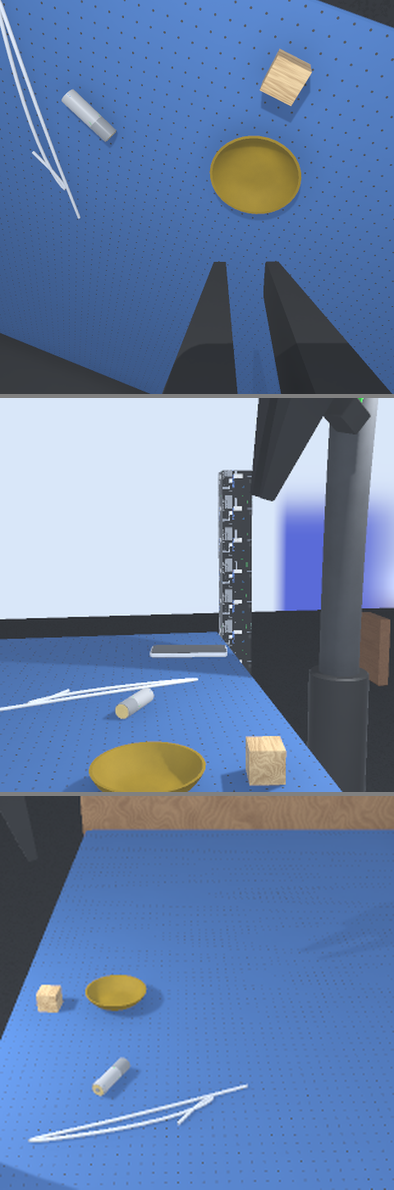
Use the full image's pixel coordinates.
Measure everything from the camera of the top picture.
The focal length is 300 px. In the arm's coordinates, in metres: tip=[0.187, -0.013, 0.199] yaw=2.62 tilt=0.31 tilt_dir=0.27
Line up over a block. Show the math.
Block: at (285, 77)
Where the gripper would land: (277, 84)
Offset right in the picture ≈ 0.006 m
Offset up in the picture ≈ 0.006 m
Picture right, in the arm's axes = (cos(yaw), sin(yaw)) = (cos(2.62), sin(2.62)) = (-0.867, 0.498)
Picture up, in the arm's axes = (-sin(yaw), cos(yaw)) = (-0.498, -0.867)
Move = offset right * picture right + offset up * picture up = 0.006 * (-0.867, 0.498) + 0.006 * (-0.498, -0.867) = (-0.008, -0.002) m
New position = tip + move = (0.187, -0.013) + (-0.008, -0.002) = (0.179, -0.015) m
Distance to move = sqrt((-0.008)^2 + (-0.002)^2) = 0.008 m
Lined up before the move (within 0.02 m)? 0.008 < 0.02, so yes
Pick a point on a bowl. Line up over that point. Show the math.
Bowl: at (256, 175)
Where the gripper would land: (277, 84)
Offset right in the picture ≈ -0.016 m
Offset up in the picture ≈ -0.120 m
Picture right, in the arm's axes = (cos(yaw), sin(yaw)) = (cos(2.62), sin(2.62)) = (-0.867, 0.498)
Picture up, in the arm's axes = (-sin(yaw), cos(yaw)) = (-0.498, -0.867)
Move = offset right * picture right + offset up * picture up = -0.016 * (-0.867, 0.498) + (-0.120) * (-0.498, -0.867) = (0.074, 0.096) m
New position = tip + move = (0.187, -0.013) + (0.074, 0.096) = (0.261, 0.083) m
Distance to move = sqrt(0.074^2 + 0.096^2) = 0.121 m
Lined up before the move (within 0.02 m)? 0.121 >= 0.02, so no
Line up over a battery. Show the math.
Battery: at (87, 115)
Where the gripper would land: (277, 84)
Offset right in the picture ≈ -0.226 m
Offset up in the picture ≈ -0.049 m
Picture right, in the arm's axes = (cos(yaw), sin(yaw)) = (cos(2.62), sin(2.62)) = (-0.867, 0.498)
Picture up, in the arm's axes = (-sin(yaw), cos(yaw)) = (-0.498, -0.867)
Move = offset right * picture right + offset up * picture up = -0.226 * (-0.867, 0.498) + (-0.049) * (-0.498, -0.867) = (0.220, -0.070) m
New position = tip + move = (0.187, -0.013) + (0.220, -0.070) = (0.407, -0.083) m
Distance to move = sqrt(0.220^2 + (-0.070)^2) = 0.231 m
Lined up before the move (within 0.02 m)? 0.231 >= 0.02, so no
